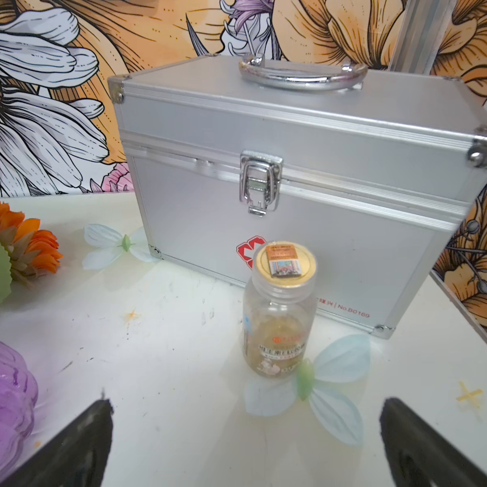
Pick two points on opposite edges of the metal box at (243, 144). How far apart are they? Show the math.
Real size ≈ 25.0 cm
Opposite edges: (111, 97), (460, 222)
Size in pixels = √((460 - 111)² + (222 - 97)²) = 371 px
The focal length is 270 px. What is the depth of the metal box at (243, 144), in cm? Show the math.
Depth = focal length · real size / size in pixels = 270 · 25.0 / 371 = 18.2 cm
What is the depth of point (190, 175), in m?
0.218
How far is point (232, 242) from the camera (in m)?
0.242
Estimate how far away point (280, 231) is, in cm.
21.3
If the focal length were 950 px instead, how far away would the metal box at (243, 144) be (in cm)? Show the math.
Depth = focal length · real size / size in pixels = 950 · 25.0 / 371 = 64.0 cm
